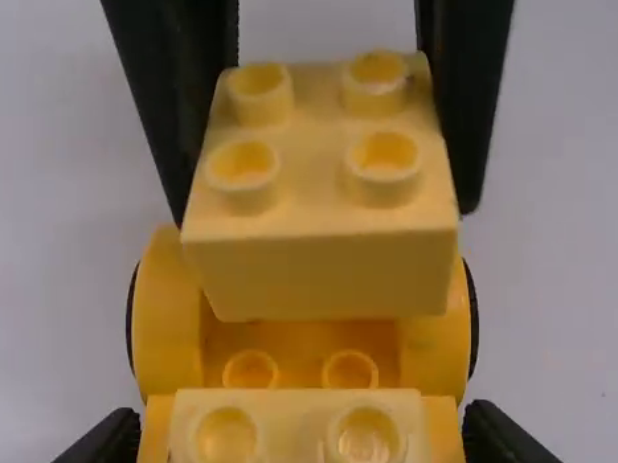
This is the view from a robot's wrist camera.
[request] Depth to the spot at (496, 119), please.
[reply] approx. 15.8 centimetres
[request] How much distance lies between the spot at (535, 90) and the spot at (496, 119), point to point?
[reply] approx. 2.1 centimetres
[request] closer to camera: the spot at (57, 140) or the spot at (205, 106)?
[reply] the spot at (205, 106)
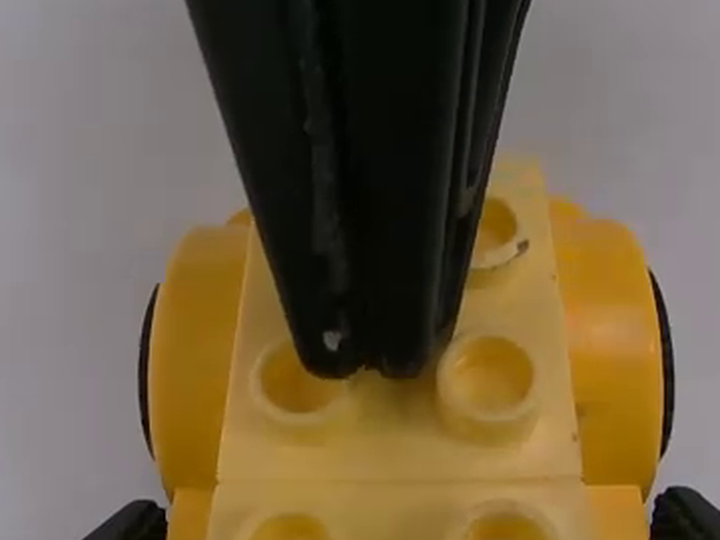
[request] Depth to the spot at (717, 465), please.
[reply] approx. 10.4 centimetres
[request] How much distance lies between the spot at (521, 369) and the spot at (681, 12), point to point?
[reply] approx. 11.5 centimetres
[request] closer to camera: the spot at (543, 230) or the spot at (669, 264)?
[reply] the spot at (543, 230)
